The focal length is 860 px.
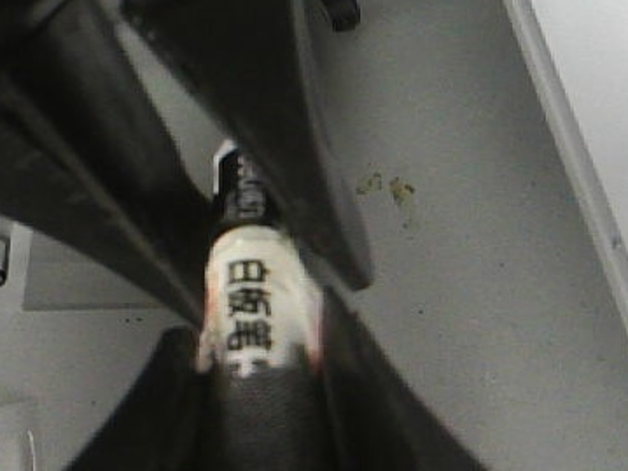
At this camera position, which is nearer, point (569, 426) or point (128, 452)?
point (128, 452)

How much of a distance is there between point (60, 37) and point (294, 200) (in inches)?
1.85

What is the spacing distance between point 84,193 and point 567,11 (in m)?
0.370

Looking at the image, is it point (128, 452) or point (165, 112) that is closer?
point (128, 452)

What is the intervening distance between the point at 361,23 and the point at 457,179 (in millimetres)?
288

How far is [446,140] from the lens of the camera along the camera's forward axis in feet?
3.983

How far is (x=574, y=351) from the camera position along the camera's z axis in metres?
1.100

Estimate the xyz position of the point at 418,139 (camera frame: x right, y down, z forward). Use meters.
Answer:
(0.148, -0.136, 1.224)

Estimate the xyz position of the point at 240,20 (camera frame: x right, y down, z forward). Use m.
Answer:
(-0.011, -0.031, 0.123)

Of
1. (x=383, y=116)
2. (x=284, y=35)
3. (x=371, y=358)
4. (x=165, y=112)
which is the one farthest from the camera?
(x=383, y=116)

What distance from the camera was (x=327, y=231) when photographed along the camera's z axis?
0.152 m

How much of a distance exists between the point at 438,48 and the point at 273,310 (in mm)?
1179

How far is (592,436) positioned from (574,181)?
700 millimetres

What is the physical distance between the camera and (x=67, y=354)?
64.7 cm

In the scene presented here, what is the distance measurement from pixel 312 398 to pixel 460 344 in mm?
1068

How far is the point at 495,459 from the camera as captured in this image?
3.614ft

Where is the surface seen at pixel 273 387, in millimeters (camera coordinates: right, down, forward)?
(-4, 16, 96)

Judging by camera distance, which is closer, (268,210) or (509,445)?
(268,210)

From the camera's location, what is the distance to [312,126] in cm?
13.9

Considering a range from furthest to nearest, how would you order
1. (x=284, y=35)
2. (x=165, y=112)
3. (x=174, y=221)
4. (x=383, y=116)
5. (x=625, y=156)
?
(x=383, y=116) → (x=625, y=156) → (x=165, y=112) → (x=174, y=221) → (x=284, y=35)

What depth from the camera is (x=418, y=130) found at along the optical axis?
48.37 inches

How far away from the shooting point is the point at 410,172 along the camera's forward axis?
3.987 ft

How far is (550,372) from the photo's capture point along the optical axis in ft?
3.611
